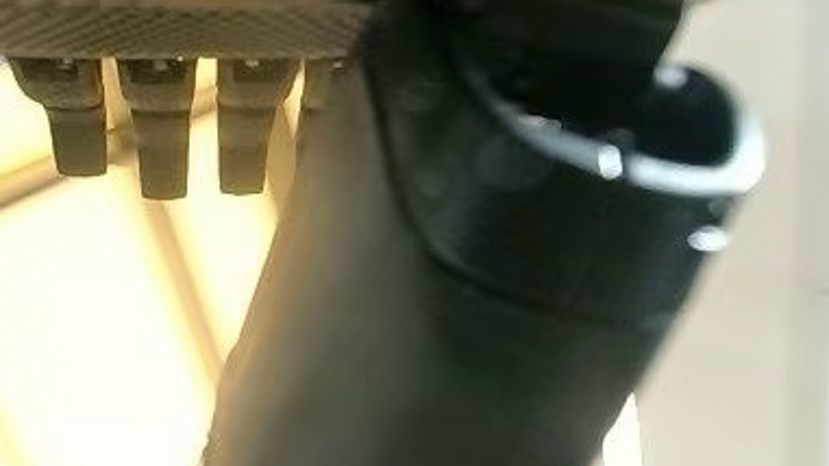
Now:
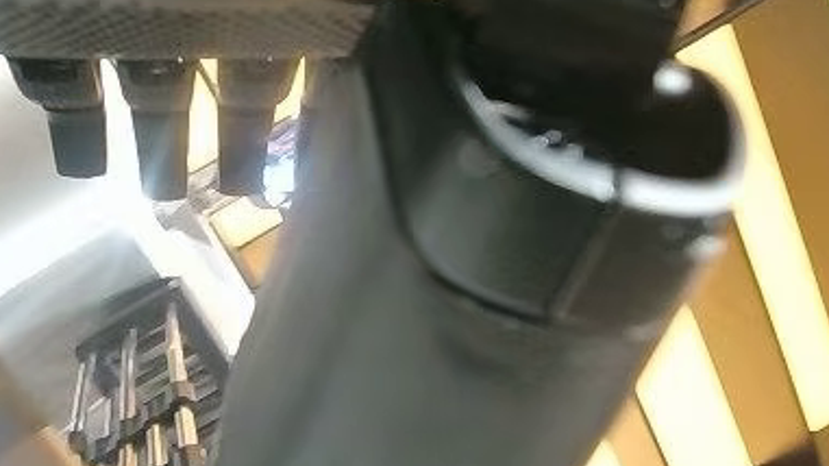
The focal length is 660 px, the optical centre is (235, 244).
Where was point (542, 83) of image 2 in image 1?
on the gripper
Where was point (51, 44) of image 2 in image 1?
on the gripper
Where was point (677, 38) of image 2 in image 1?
on the gripper
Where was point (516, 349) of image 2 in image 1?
on the gripper
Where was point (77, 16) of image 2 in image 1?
on the gripper
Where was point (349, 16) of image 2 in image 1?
on the gripper
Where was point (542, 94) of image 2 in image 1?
on the gripper
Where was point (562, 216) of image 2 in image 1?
on the gripper
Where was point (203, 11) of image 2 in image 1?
on the gripper
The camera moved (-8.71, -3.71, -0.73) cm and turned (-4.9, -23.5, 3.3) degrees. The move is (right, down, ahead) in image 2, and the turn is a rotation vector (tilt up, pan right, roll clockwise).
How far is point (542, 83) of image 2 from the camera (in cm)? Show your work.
In image 1: it moves with the camera, so can't triangulate
Depth ≈ 5.0 cm
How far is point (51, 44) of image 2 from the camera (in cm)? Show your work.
In image 1: it moves with the camera, so can't triangulate
Depth ≈ 8.0 cm
